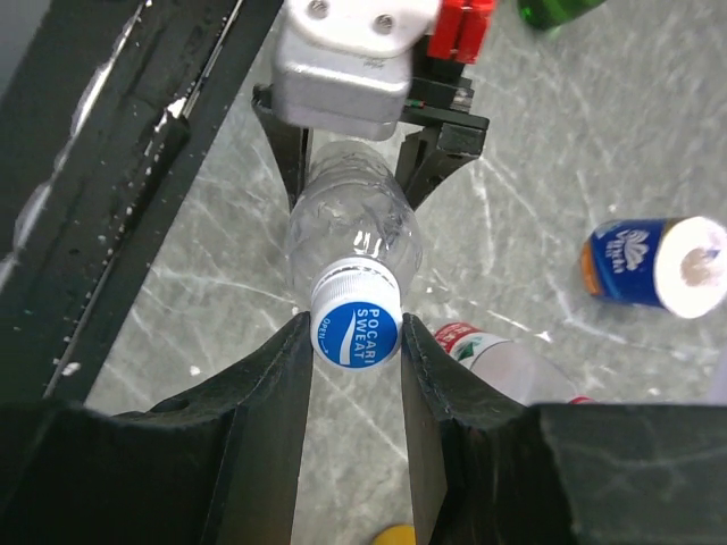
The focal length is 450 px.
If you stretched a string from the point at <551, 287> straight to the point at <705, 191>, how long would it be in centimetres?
26.9 cm

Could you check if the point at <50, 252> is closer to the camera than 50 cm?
yes

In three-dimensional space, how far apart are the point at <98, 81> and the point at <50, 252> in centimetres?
14.8 cm

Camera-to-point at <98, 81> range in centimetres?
36.7 cm

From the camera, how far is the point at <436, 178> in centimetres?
23.5 cm

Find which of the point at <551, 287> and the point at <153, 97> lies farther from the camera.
the point at <551, 287>

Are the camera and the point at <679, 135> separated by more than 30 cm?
yes

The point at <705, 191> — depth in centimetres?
58.2 cm

